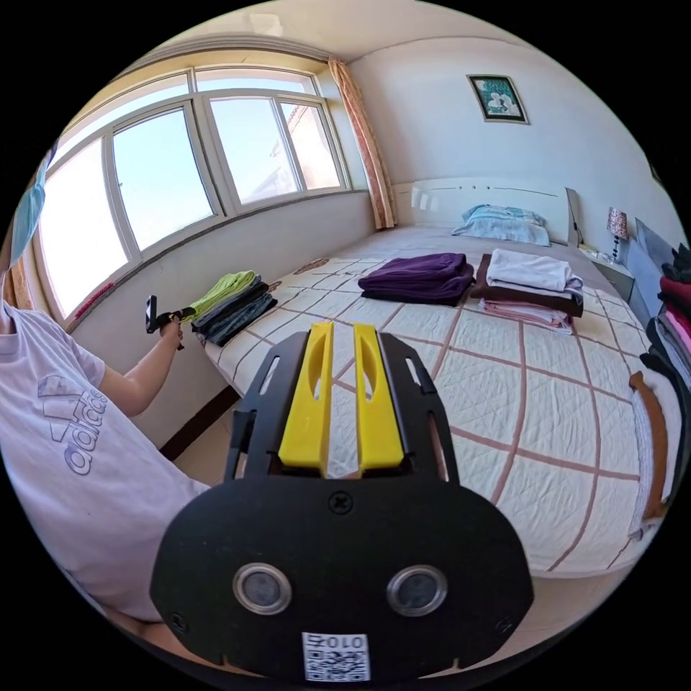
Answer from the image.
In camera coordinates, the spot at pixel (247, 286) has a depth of 0.840 m.
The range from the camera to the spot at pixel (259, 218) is 1.129 m.
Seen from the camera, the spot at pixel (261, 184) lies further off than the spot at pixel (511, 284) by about 0.797 m.
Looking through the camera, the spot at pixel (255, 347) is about 0.679 m away.
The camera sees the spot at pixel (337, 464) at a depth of 0.351 m.
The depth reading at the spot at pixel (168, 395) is 1.020 m.
